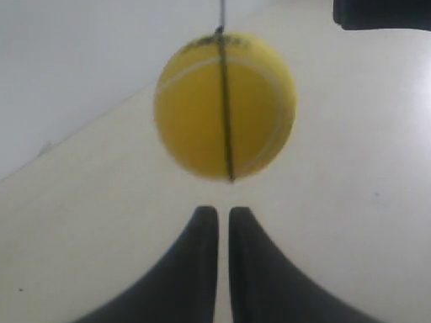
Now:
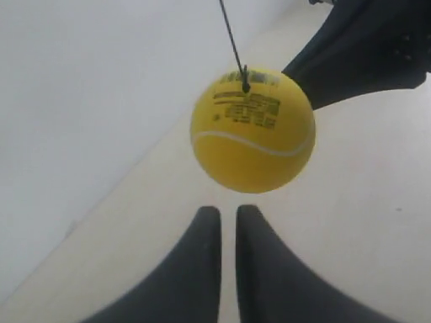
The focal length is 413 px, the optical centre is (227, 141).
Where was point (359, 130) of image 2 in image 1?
[350, 115]
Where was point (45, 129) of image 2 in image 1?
[38, 40]
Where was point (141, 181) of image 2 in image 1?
[124, 118]
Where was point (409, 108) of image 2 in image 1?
[401, 104]
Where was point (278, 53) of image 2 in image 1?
[283, 26]
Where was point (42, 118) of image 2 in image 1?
[38, 28]
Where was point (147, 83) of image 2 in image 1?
[150, 22]
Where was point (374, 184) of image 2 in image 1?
[354, 166]
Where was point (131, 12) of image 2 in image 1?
out of view
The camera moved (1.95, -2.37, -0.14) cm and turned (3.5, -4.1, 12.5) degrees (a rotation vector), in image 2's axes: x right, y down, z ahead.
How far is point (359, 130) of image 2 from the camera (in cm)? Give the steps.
In image 1: (350, 115)
Lens distortion: small
With the camera's turn undone = (350, 115) rotated by (-3.5, 4.1, -12.5) degrees = (376, 110)
Disparity in y = 110 − 130 = -20 px
Pixels from centre = 110 − 141 = -31 px
Depth = (focal length × move down − pixels from centre × move ahead) / disparity = (413 × (-2.37) − (-31) × (-0.14)) / (-20) = (-978.81 − 4.34) / (-20) = -983.15 / (-20) = 49.2 cm
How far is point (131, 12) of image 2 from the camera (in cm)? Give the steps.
In image 1: out of view, so can't triangulate
Estimated depth ≈ 55.8 cm
